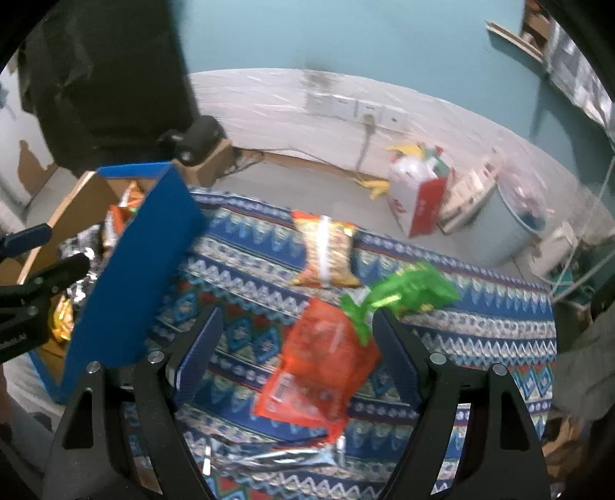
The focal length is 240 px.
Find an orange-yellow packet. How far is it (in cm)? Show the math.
Location: (327, 250)
Edge pixels: (325, 215), (326, 286)
Size in the image = √((326 − 325)² + (286 − 215)²) = 71 px
Physical size ≈ 8.0 cm
Depth = focal length × physical size ÷ size in the image = 240 × 8.0 ÷ 71 = 27.0 cm
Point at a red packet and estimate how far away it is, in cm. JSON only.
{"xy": [319, 369], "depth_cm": 21.3}
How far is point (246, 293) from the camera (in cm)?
28.2
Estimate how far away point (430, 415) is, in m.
0.04
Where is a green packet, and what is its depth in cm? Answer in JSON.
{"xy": [411, 292], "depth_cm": 21.7}
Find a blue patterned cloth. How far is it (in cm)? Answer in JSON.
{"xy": [481, 339], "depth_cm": 23.5}
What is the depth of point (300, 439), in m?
0.20
